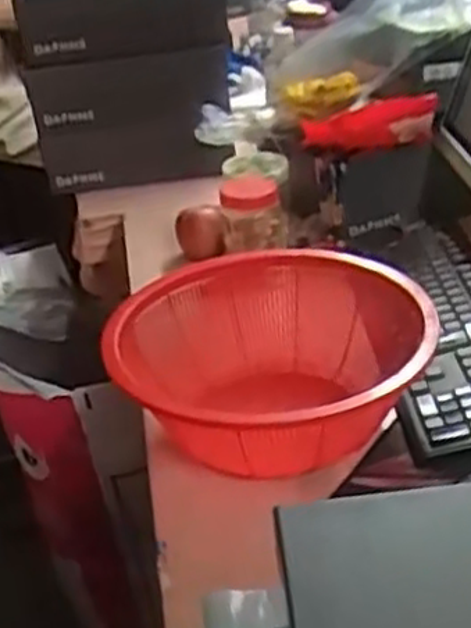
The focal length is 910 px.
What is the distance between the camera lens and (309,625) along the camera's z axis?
43.5 centimetres

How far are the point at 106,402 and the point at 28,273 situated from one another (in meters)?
0.582

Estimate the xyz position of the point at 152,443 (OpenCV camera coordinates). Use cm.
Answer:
(-8.2, 12.8, 89.0)

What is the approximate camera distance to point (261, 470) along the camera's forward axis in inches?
31.24

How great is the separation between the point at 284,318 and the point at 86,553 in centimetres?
61.3

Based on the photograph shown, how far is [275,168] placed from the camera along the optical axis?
125.0cm

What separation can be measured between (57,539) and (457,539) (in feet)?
3.467

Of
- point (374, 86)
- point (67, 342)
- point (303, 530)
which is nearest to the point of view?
point (303, 530)

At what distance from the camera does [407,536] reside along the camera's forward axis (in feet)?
1.586

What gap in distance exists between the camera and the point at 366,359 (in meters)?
0.926

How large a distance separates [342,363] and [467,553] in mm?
484

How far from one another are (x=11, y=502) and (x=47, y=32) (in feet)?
2.850

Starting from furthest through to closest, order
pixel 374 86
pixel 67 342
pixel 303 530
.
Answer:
pixel 67 342, pixel 374 86, pixel 303 530

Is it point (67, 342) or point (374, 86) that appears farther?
point (67, 342)

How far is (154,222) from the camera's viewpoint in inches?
54.41

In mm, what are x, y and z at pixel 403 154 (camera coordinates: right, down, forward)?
(209, -192, 1171)

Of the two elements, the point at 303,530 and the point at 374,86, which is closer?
the point at 303,530

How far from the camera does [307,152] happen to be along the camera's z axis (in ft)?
3.930

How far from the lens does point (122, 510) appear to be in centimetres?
136.3

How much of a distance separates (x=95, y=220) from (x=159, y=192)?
0.102m

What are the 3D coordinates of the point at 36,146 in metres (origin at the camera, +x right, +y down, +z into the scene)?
(-0.402, -0.331, 1.960)

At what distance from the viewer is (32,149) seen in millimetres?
1987
